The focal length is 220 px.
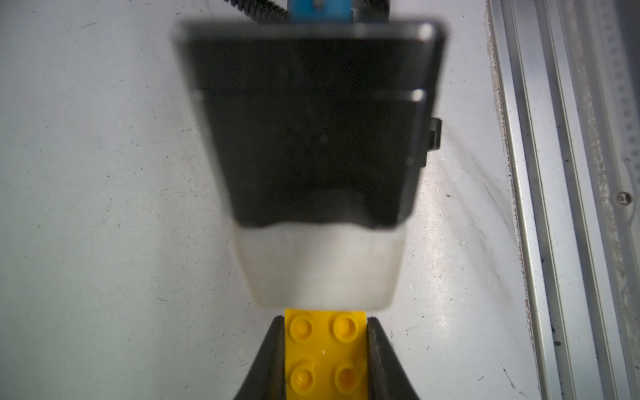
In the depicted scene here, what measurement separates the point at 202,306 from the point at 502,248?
0.237m

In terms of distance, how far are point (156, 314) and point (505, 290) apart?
0.270 meters

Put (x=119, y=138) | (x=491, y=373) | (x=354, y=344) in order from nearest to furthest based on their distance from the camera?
(x=354, y=344)
(x=491, y=373)
(x=119, y=138)

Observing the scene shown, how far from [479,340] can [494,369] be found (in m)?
0.022

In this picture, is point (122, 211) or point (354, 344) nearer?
point (354, 344)

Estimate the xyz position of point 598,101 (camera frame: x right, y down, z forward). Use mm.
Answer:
(224, -79, 188)

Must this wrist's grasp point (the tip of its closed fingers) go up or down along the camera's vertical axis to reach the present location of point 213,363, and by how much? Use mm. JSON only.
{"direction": "down", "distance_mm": 64}

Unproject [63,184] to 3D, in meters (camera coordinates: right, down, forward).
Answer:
(-0.221, -0.013, 0.186)

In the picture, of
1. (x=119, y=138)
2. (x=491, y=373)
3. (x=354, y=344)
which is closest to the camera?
(x=354, y=344)

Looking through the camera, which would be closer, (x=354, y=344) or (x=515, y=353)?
(x=354, y=344)

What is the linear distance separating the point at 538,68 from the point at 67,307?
1.403ft

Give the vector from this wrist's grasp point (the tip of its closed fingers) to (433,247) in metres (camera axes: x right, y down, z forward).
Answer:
(0.080, -0.017, 0.082)

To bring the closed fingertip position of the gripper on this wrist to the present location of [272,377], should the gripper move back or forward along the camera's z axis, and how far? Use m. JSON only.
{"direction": "back", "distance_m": 0.027}

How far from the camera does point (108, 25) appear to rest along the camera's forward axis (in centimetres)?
20.1

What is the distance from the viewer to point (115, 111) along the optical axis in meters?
0.192

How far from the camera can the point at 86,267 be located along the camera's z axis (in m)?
0.178

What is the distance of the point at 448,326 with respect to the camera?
0.170 m

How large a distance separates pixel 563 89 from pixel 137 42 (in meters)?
0.372

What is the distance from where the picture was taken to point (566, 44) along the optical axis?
0.196 metres

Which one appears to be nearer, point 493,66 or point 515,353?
point 515,353

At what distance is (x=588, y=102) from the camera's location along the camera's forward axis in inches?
7.42

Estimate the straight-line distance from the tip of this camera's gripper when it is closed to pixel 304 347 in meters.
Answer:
0.017

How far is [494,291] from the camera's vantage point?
0.568 feet

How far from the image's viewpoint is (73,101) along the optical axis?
0.194m

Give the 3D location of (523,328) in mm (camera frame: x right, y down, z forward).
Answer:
(146, 90, 170)

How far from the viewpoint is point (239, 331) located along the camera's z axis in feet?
0.561

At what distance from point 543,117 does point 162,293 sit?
338 millimetres
